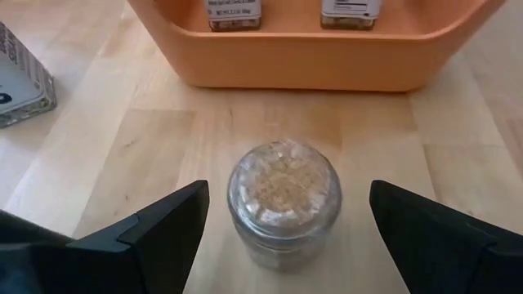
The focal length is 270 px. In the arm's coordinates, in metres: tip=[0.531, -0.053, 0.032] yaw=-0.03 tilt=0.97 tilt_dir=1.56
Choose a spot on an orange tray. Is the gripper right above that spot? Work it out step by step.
Orange tray: at (292, 55)
Going straight down, the gripper lands at: (285, 221)
Error right in the image ≈ 0.007 m
Error up in the image ≈ 0.078 m
Image right, in the arm's axes = (cos(yaw), sin(yaw)) = (cos(-0.03), sin(-0.03)) = (1.000, -0.030)
Image up, in the arm's axes = (-sin(yaw), cos(yaw)) = (0.030, 1.000)
Move = error right · image right + error up · image up = 0.007 · (1.000, -0.030) + 0.078 · (0.030, 1.000) = (0.009, 0.078) m
Goal = tip + move = (0.531, -0.053) + (0.009, 0.078) = (0.540, 0.025) m
Distance to move = √(0.009² + 0.078²) = 0.079 m
Lined up (within 0.02 m)? 0.079 ≥ 0.02, so no
